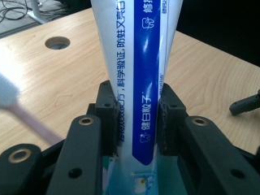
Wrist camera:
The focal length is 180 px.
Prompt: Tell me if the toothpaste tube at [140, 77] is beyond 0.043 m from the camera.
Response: yes

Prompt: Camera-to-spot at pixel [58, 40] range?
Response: 0.367 m

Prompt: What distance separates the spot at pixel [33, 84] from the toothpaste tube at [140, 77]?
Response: 0.240 m

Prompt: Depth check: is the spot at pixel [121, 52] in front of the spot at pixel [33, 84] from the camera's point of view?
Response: yes

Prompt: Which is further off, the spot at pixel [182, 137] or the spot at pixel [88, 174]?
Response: the spot at pixel [182, 137]

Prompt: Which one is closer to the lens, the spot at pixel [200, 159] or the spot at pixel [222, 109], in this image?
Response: the spot at pixel [200, 159]

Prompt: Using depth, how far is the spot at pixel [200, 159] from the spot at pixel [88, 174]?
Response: 0.038 m

